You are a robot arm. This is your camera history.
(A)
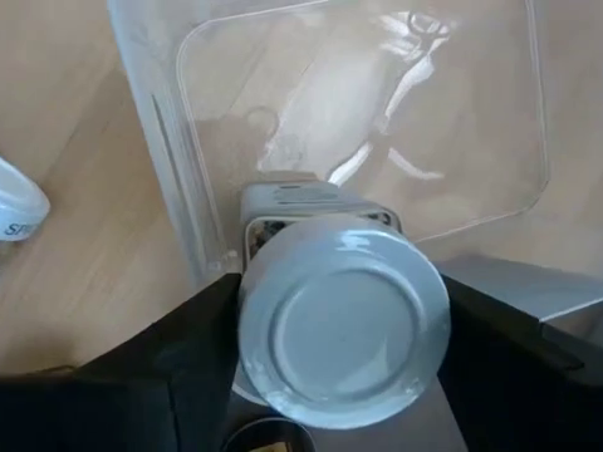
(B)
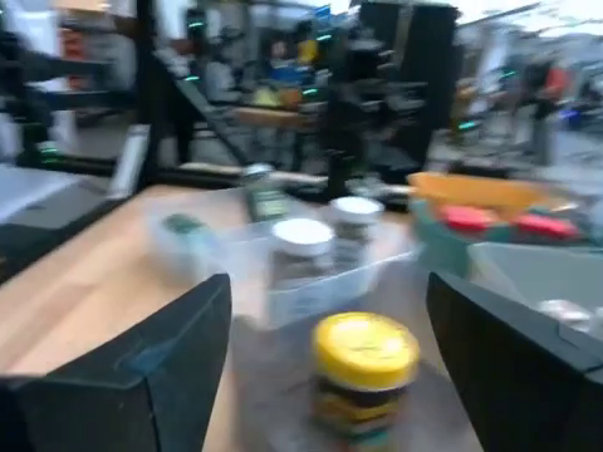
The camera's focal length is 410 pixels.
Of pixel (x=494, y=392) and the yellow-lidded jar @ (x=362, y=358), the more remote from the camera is the yellow-lidded jar @ (x=362, y=358).
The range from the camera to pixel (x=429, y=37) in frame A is 0.19 m.
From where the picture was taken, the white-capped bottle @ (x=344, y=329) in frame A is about 0.08 m away.
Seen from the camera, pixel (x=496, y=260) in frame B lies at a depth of 0.43 m.
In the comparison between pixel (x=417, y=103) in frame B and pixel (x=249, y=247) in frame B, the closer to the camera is pixel (x=249, y=247) in frame B.
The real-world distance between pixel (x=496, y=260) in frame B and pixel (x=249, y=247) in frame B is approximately 0.27 m.
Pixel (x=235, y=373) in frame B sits 0.31 m from the camera.
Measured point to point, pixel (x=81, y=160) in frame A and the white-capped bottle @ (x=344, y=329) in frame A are 0.14 m apart.
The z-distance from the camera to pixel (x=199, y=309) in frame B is 0.08 m.
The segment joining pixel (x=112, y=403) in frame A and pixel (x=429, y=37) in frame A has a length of 0.20 m.
